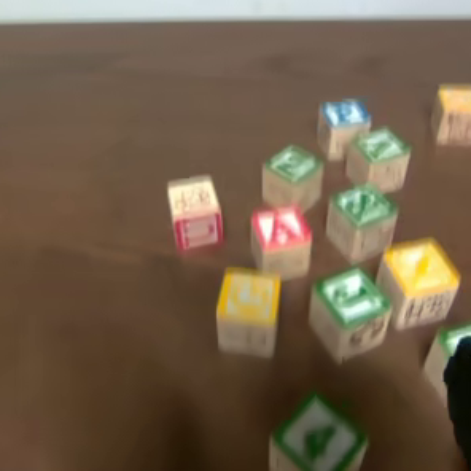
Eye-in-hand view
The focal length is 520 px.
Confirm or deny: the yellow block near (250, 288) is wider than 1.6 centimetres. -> Yep.
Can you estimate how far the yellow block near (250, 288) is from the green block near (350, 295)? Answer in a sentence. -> It comes to 5.1 centimetres.
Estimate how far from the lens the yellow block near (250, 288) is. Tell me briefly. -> Roughly 27.1 centimetres from the viewpoint.
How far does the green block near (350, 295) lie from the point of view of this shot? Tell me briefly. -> About 26.4 centimetres.
